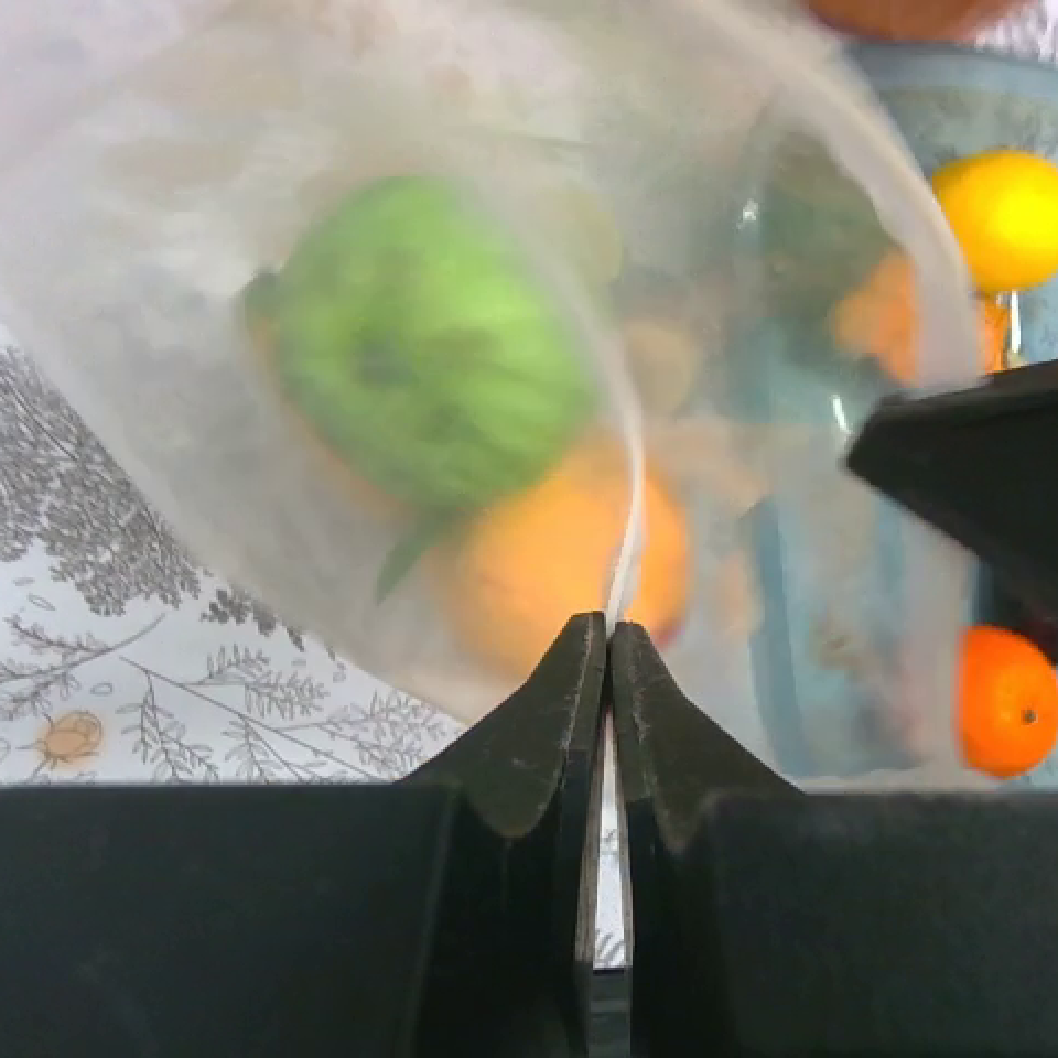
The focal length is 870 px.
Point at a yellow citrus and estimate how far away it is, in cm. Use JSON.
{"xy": [1012, 208], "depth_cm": 40.3}
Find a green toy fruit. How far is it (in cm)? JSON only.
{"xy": [428, 362], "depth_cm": 32.5}
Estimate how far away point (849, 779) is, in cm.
40.8
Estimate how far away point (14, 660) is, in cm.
31.6
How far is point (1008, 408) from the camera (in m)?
0.13
